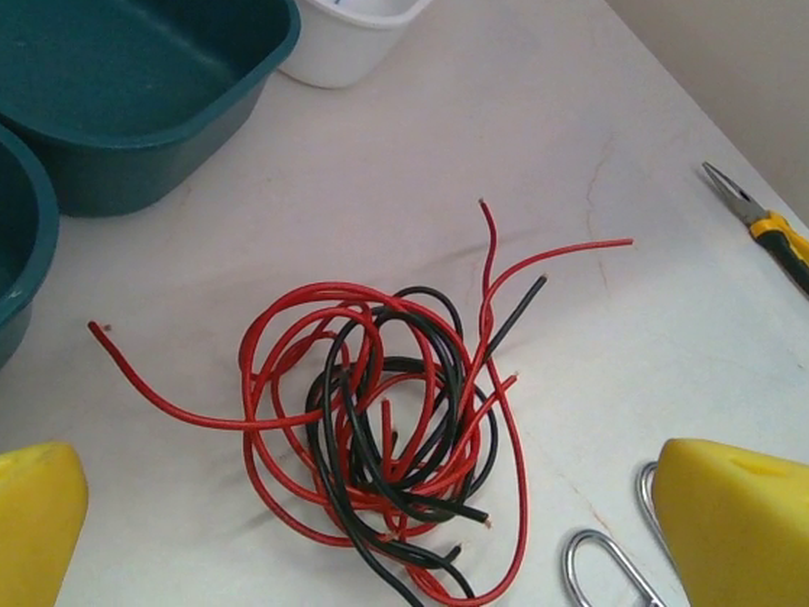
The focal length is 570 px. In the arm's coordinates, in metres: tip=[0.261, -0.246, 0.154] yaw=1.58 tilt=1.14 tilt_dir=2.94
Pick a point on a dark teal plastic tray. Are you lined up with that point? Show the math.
Dark teal plastic tray: at (120, 35)
Going straight down, the gripper lands at: (205, 582)
Gap right in the image: about -0.090 m
Gap up in the image: about 0.260 m
Image right, in the arm's axes = (cos(yaw), sin(yaw)) = (cos(1.58), sin(1.58)) = (-0.009, 1.000)
Image up, in the arm's axes = (-sin(yaw), cos(yaw)) = (-1.000, -0.009)
Move = gap right * image right + gap up * image up = -0.090 * (-0.009, 1.000) + 0.260 * (-1.000, -0.009) = (-0.259, -0.092) m
New position = tip + move = (0.261, -0.246) + (-0.259, -0.092) = (0.002, -0.338) m
Distance to move = sqrt((-0.259)^2 + (-0.092)^2) = 0.275 m
Lined up (within 0.02 m)? 0.275 >= 0.02, so no
